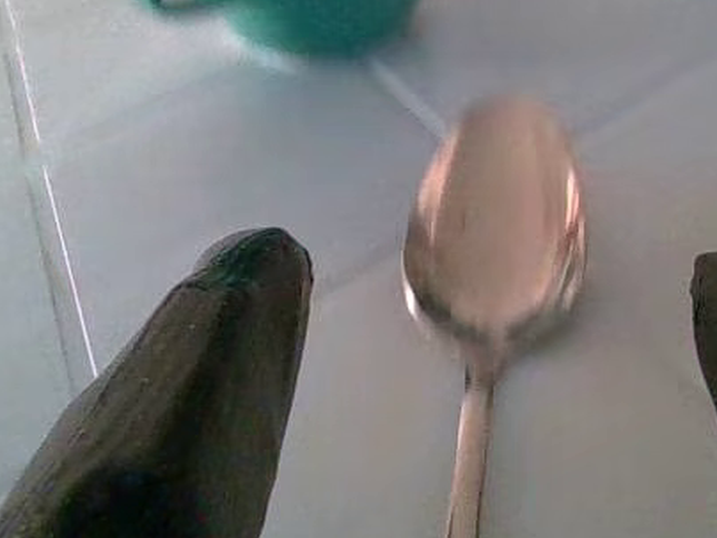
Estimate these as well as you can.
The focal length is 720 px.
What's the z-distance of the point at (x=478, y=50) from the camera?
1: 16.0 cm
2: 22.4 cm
2
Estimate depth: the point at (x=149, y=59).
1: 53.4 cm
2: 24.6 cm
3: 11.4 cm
2
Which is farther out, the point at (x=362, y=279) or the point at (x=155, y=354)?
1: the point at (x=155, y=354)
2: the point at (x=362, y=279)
2
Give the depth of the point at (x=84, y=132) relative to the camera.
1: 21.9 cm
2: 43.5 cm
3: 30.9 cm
1
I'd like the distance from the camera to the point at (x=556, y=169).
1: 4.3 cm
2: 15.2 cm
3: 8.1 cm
2
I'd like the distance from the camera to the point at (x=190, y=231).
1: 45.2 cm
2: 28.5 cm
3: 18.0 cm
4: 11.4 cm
3
